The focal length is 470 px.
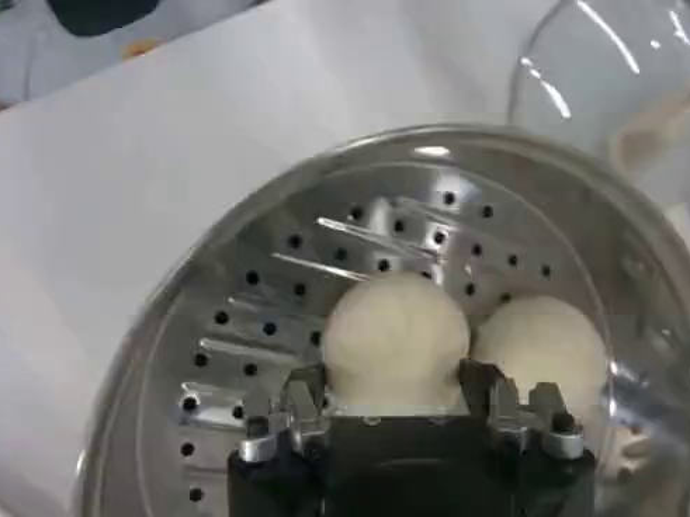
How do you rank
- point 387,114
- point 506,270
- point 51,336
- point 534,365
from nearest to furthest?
point 534,365 < point 506,270 < point 51,336 < point 387,114

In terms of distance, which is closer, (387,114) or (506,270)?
(506,270)

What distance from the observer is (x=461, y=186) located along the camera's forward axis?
0.852ft

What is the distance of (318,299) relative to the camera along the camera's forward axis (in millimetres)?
248

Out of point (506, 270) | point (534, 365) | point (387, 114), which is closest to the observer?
point (534, 365)

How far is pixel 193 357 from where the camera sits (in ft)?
0.767

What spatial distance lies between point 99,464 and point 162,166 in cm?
25.9

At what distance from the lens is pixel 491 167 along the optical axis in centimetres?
24.6

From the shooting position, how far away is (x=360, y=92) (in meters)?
0.403

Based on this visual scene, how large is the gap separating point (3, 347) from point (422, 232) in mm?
308

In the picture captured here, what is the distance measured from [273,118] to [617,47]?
35.2 cm

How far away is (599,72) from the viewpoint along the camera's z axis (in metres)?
0.446

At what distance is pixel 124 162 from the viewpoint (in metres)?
0.364

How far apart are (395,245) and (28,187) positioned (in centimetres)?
27.7

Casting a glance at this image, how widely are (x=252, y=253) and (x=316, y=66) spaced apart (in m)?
0.223

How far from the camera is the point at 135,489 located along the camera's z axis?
0.226 metres

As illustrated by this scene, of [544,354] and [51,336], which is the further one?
[51,336]

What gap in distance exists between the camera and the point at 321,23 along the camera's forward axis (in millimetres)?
393

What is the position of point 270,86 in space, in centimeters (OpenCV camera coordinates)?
(-6.0, -14.0, 38.7)

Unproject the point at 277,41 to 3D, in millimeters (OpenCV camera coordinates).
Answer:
(-55, -177, 387)

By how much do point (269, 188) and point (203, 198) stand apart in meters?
0.226

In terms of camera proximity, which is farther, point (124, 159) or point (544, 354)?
point (124, 159)

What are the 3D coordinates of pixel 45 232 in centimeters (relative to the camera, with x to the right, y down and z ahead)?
(-21.7, -1.9, 35.1)
